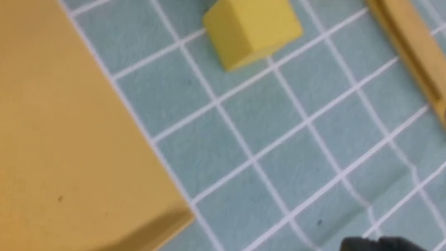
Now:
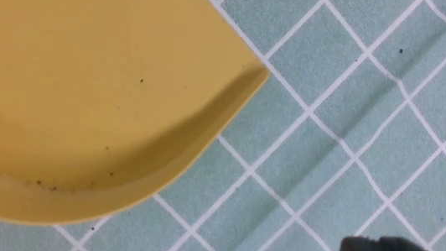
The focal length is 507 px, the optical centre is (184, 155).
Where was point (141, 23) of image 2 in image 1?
[73, 144]
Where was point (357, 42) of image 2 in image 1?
[280, 205]
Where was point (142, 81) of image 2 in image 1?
[60, 198]
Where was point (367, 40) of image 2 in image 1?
[290, 206]
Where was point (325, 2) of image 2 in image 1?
[253, 162]
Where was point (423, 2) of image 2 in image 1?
[341, 181]
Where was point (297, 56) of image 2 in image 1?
[223, 207]
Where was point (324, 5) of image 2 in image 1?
[251, 165]
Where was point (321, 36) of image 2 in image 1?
[247, 192]
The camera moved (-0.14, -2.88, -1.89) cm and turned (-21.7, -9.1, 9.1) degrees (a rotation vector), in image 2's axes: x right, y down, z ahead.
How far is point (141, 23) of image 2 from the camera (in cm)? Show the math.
Same point in image 1: (73, 144)
Lens distortion: small
Without the rotation = (73, 144) rotated by (21.7, 9.1, -9.1) degrees = (134, -44)
Shift in y = -44 - 23 = -67 px
Pixels from centre = -44 - 155 = -199 px
Depth = (focal length * move down - pixels from centre * move ahead) / shift = (507 * (-2.88) - (-199) * (-1.89)) / (-67) = (-1460.16 - 376.11) / (-67) = -1836.27 / (-67) = 27.4 cm
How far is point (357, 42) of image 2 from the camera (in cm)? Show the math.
Same point in image 1: (280, 205)
Lens distortion: small
Without the rotation = (280, 205) rotated by (21.7, 9.1, -9.1) degrees = (365, -18)
Shift in y = -18 - 42 = -60 px
Pixels from centre = -18 - 155 = -173 px
Depth = (focal length * move down - pixels from centre * move ahead) / shift = (507 * (-2.88) - (-173) * (-1.89)) / (-60) = (-1460.16 - 326.97) / (-60) = -1787.13 / (-60) = 29.8 cm
